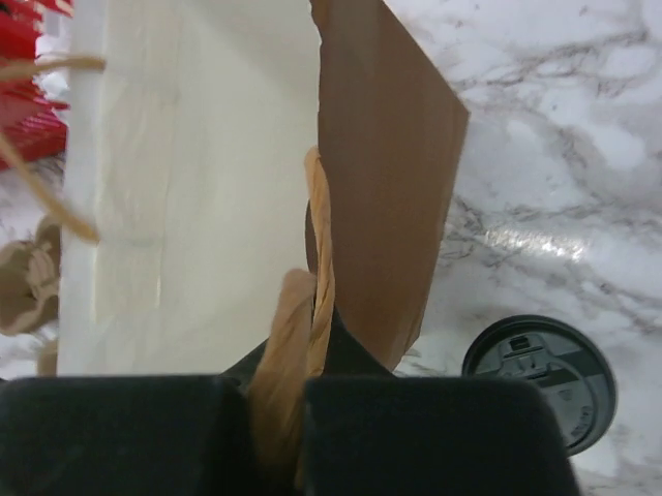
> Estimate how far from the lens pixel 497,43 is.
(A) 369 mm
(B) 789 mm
(A) 369 mm
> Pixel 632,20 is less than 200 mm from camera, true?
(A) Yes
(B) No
(B) No
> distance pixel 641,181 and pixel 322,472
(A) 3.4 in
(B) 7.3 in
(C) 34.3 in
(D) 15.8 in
(D) 15.8 in
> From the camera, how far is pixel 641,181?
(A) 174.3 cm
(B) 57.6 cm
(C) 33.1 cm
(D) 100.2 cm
(C) 33.1 cm
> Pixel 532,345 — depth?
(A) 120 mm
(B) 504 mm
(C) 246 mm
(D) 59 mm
(C) 246 mm
